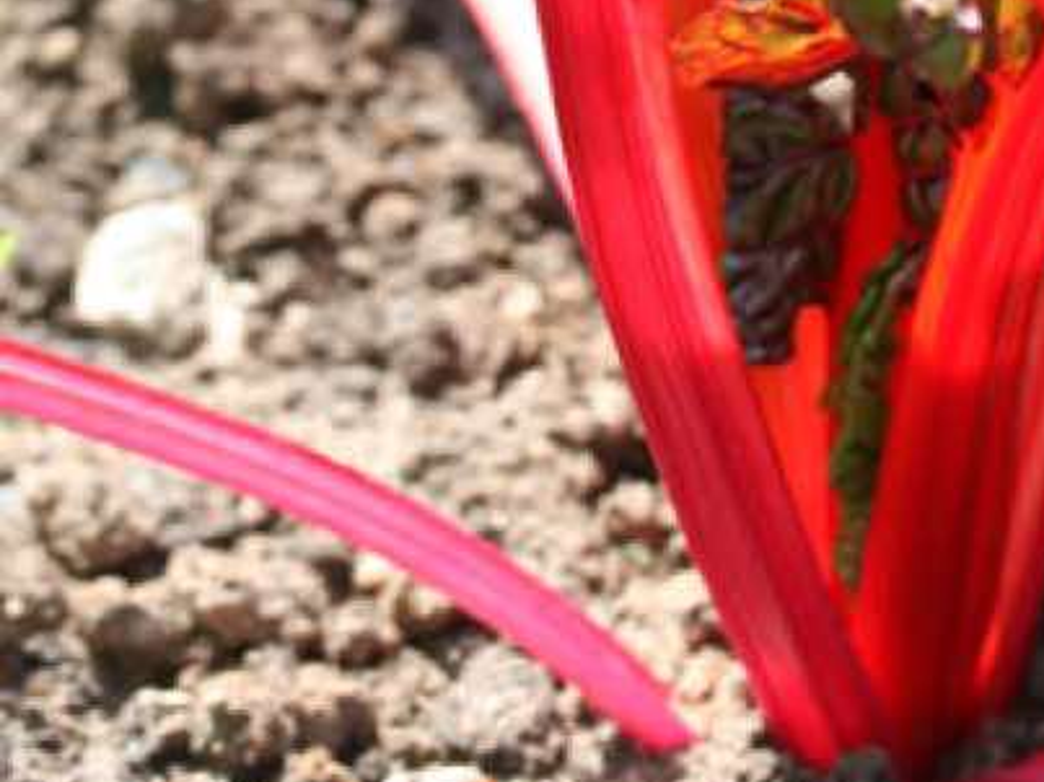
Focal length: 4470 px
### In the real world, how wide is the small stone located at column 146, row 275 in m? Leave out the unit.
0.025

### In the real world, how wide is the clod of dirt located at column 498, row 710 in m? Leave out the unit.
0.021

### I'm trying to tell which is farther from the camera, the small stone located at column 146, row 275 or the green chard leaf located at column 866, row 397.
small stone

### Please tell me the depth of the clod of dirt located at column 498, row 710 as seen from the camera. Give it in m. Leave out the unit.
0.764

